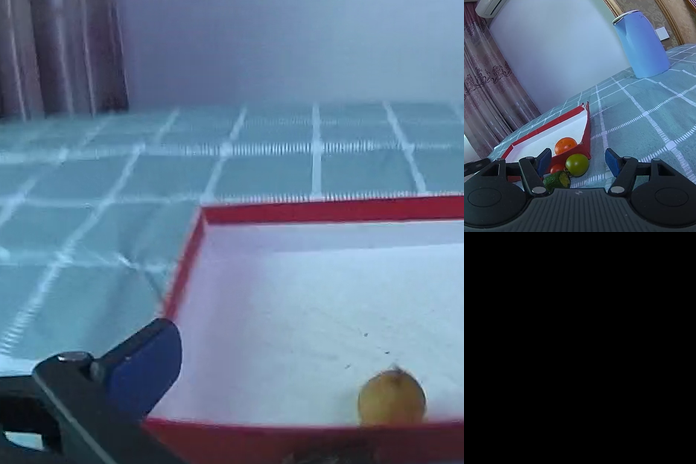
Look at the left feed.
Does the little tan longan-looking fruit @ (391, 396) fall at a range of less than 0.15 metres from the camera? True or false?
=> false
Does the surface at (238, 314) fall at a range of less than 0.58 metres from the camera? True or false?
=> true
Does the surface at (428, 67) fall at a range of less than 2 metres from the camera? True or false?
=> true
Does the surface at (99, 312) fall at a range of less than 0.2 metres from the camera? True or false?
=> false
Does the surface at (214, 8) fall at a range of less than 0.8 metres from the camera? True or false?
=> false
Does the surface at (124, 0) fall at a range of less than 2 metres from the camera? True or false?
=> true
